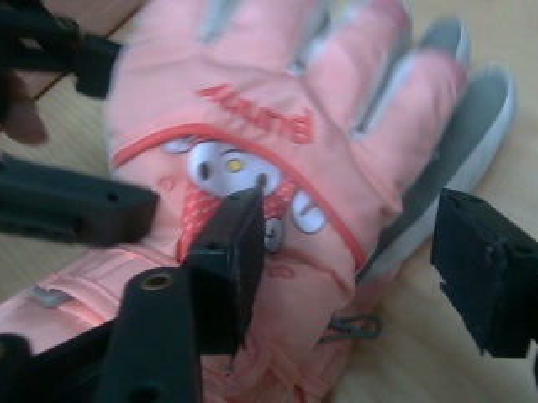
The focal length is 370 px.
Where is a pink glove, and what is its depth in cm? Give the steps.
Position in the image: (256, 103)
Edges: (108, 126), (367, 258)
Size in the image = √((367 − 108)² + (258 − 126)²) = 291 px
Actual size ≈ 8.7 cm
Depth = focal length × actual size ÷ size in the image = 370 × 8.7 ÷ 291 = 11.1 cm
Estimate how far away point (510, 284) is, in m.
0.07
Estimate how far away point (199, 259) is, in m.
0.07
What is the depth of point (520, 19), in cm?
19.4
